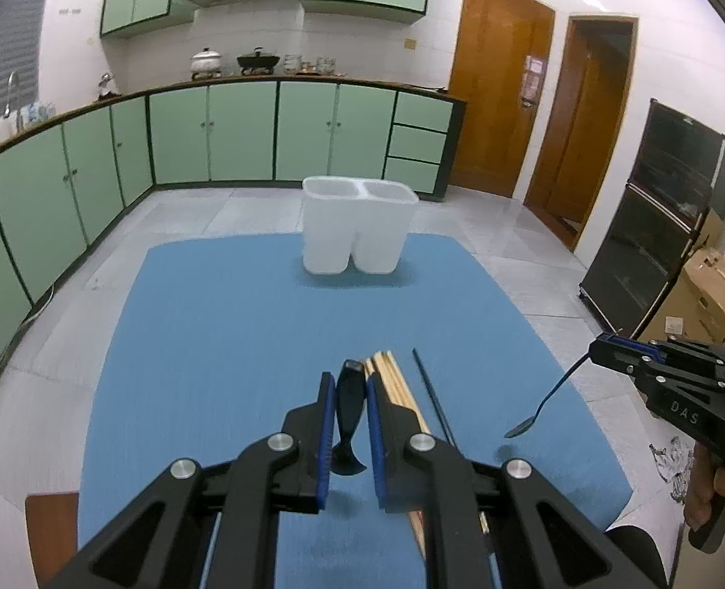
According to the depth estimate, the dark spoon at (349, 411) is 0.4 ft from the camera.
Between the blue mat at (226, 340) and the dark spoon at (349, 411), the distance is 0.8 ft.
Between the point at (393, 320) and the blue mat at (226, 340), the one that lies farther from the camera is the point at (393, 320).
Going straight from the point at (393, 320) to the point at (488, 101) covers 8.6 ft.
